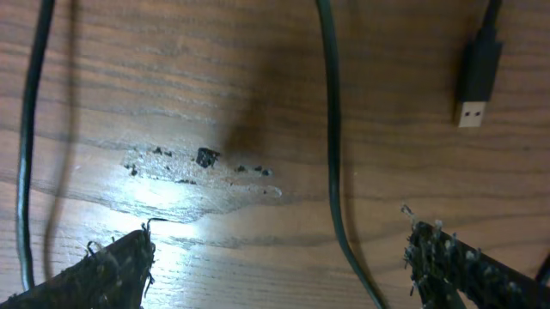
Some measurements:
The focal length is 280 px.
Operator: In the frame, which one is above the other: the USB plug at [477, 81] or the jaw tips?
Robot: the USB plug at [477, 81]
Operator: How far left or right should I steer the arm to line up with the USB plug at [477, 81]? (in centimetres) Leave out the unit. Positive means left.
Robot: -9.8
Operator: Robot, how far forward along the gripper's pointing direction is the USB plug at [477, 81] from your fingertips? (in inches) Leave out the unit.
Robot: 2.5
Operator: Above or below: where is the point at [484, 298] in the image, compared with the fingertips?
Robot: below
